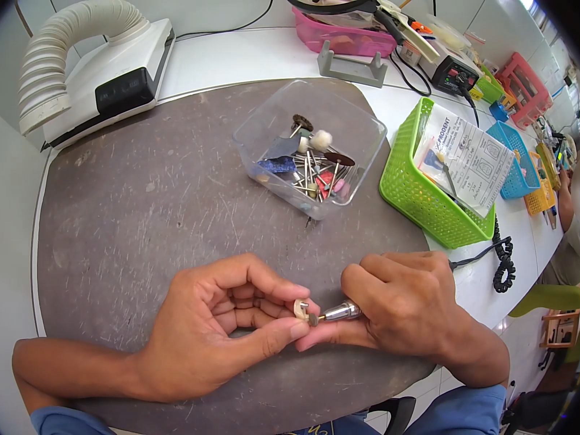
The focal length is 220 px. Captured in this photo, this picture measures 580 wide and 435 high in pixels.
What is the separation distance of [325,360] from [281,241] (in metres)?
0.12

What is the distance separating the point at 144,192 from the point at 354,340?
9.11 inches

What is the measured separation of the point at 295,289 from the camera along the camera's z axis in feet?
0.43

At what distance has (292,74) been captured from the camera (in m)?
0.27

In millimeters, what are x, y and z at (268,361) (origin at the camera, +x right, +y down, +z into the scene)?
(-16, 122, 160)

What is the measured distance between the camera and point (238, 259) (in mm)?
129

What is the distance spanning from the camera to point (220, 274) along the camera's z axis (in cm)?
12.3

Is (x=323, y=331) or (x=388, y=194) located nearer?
(x=323, y=331)

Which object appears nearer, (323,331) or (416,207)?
(323,331)

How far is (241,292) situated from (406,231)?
0.17 meters

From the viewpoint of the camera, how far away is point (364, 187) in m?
0.22

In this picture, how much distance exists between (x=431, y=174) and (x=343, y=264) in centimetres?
13.2

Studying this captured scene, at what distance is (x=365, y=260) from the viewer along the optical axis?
0.16 m

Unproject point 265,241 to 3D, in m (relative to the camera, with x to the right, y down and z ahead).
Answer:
(-0.021, 0.021, 0.191)

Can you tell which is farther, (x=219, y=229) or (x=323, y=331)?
(x=219, y=229)

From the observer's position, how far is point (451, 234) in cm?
18.9

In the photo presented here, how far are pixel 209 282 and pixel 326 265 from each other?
0.11m

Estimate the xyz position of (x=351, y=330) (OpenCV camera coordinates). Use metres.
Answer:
(0.044, 0.078, 0.137)

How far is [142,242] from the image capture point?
0.18 metres

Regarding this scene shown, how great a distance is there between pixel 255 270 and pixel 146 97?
226mm

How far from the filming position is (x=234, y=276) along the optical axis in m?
0.12
